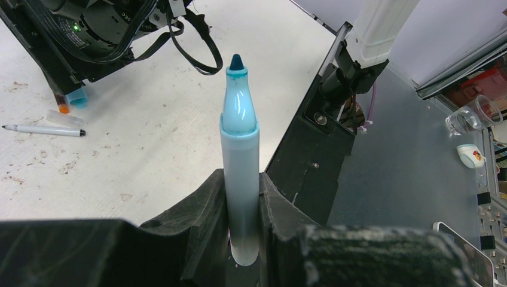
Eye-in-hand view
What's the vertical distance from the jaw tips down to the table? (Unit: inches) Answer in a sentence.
The drop is 9.2 inches.

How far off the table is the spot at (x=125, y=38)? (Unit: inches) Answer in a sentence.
It's 6.7 inches up.

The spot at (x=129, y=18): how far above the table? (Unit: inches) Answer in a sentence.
It's 7.4 inches up.

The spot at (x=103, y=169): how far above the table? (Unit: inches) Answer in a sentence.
It's 0.0 inches up.

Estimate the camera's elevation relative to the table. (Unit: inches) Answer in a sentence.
The camera is at 14.5 inches.

